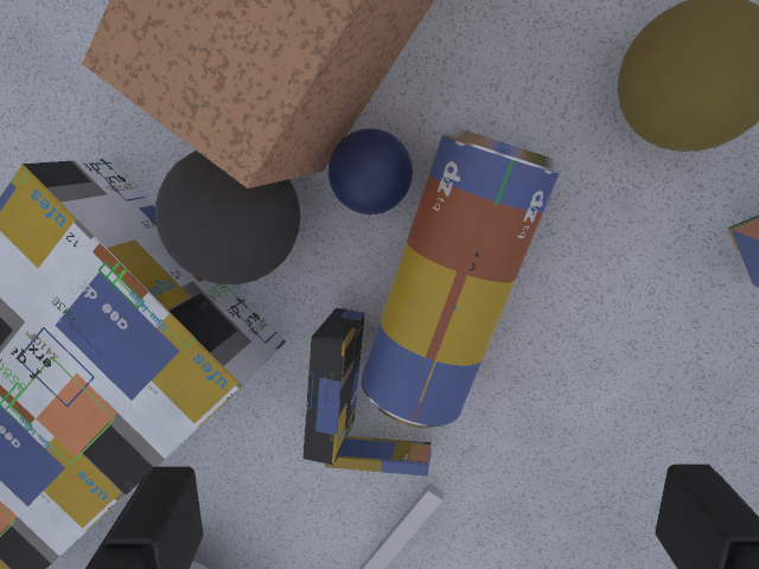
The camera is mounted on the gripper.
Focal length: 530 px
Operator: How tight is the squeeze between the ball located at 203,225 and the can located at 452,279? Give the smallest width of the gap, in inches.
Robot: 2.0
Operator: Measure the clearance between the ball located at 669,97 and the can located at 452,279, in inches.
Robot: 1.2
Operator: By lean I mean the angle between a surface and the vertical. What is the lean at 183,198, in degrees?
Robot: 67
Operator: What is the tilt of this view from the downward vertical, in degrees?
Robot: 19
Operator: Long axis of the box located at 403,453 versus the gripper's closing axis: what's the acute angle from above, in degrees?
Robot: 2
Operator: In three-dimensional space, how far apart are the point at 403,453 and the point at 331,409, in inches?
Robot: 2.4
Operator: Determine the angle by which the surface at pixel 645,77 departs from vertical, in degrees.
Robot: 36
